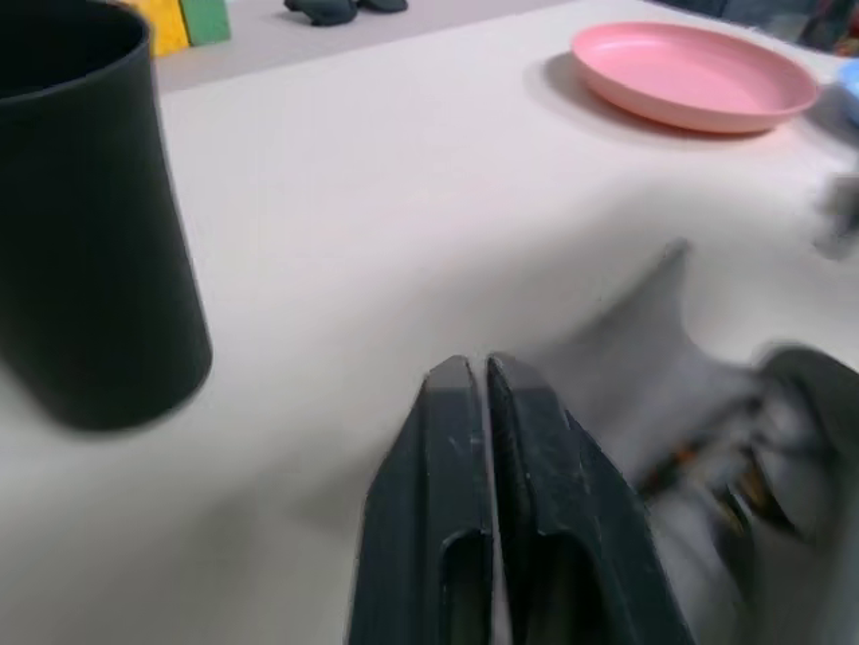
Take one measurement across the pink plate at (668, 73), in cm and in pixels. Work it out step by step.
Actual size ≈ 18.3 cm
Opposite edges: (573, 53), (812, 104)
Size in the image = √((812 - 573)² + (104 - 53)²) = 244 px
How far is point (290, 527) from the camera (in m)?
0.159
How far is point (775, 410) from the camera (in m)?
0.195
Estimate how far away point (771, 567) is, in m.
0.157
